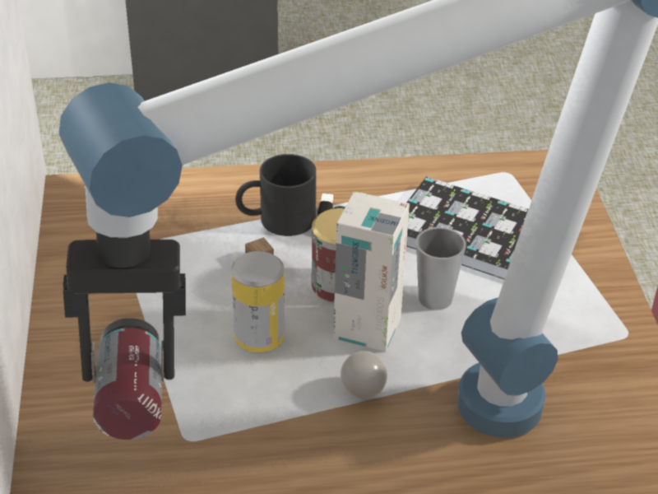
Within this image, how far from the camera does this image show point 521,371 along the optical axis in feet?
4.630

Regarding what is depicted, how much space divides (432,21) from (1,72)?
649mm

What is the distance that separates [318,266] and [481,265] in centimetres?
23.8

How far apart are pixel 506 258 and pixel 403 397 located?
288 mm

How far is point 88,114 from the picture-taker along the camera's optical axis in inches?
40.03

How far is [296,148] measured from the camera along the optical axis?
3.508 meters

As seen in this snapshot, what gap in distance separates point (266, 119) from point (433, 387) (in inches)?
23.44

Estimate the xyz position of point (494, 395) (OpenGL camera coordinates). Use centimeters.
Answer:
(19.7, -17.6, -146.1)

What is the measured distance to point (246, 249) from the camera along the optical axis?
1703 millimetres

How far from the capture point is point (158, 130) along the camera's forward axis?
1.008 m

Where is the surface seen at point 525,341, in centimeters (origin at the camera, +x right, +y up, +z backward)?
(22.3, -10.7, -139.6)

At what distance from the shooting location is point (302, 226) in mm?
1754

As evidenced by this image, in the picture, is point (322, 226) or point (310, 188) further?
point (310, 188)

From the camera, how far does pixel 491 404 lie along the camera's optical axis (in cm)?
146.9

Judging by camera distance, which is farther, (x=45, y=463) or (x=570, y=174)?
(x=45, y=463)

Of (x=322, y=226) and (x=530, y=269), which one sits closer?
(x=530, y=269)

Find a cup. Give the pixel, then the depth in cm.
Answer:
[438, 266], 158.4 cm

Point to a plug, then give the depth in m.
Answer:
(325, 203), 1.789 m

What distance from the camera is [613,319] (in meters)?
1.637
